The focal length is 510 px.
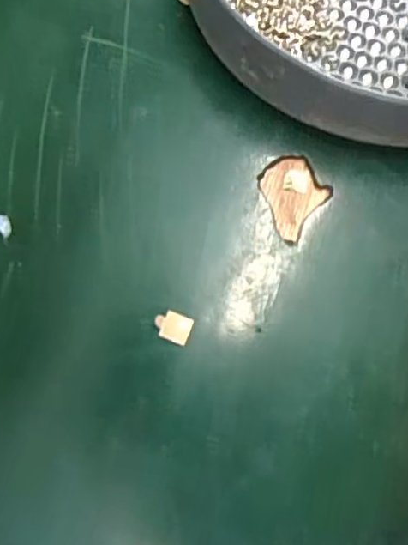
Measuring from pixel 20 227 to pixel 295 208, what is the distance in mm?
67

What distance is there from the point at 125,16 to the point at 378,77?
0.070m

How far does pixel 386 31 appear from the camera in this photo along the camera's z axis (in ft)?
0.442

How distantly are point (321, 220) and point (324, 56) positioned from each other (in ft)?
0.138

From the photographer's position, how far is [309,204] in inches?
5.07

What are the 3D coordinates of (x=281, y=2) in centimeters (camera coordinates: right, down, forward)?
(2.0, -7.0, 13.3)

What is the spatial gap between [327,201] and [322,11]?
0.051 m

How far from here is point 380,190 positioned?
0.426ft

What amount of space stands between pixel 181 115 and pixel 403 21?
63 millimetres

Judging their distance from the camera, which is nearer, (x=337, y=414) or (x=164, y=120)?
(x=337, y=414)

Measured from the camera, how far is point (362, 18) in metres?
0.136

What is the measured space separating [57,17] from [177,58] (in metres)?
0.035

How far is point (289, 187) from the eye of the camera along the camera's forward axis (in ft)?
0.426

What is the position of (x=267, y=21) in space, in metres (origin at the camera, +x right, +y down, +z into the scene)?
(0.016, -0.064, 0.131)

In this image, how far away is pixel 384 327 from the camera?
0.386 ft

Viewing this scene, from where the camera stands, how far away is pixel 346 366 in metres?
0.115

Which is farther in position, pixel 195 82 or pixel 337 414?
pixel 195 82

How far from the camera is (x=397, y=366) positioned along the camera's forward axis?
11.6 cm

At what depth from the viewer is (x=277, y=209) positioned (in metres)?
0.128

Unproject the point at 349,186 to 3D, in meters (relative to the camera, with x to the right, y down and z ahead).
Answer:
(0.036, -0.022, 0.130)
